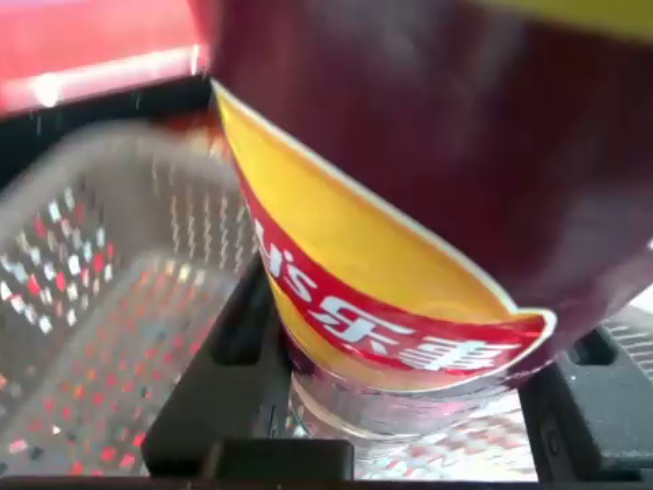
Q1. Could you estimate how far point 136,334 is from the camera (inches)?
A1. 11.2

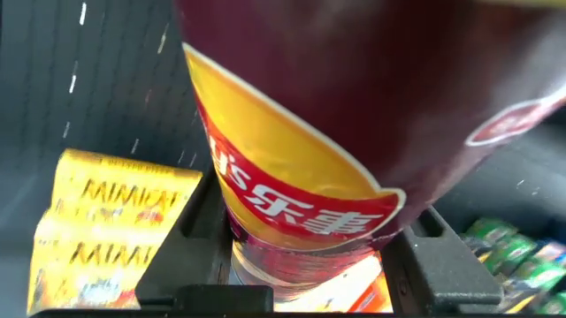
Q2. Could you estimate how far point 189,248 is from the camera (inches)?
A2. 3.1

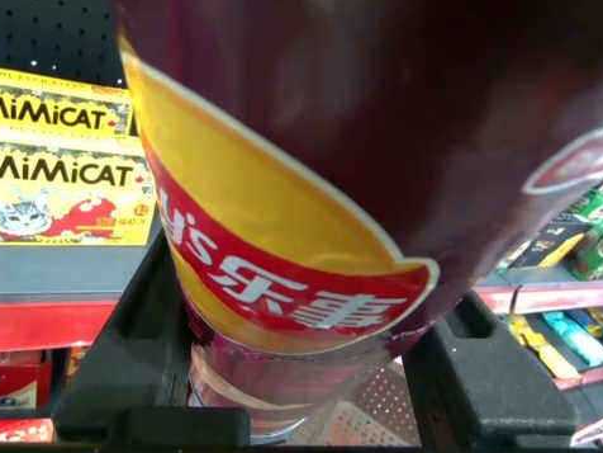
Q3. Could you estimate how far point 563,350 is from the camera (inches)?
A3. 43.4

